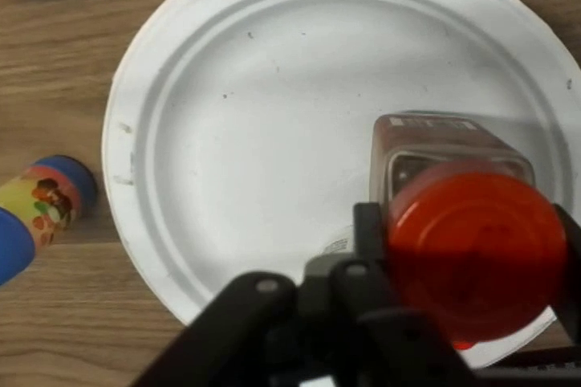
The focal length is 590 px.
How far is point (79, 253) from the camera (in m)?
0.31
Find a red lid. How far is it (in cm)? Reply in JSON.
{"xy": [476, 230], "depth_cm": 13.7}
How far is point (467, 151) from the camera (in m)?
0.17
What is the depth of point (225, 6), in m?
0.23
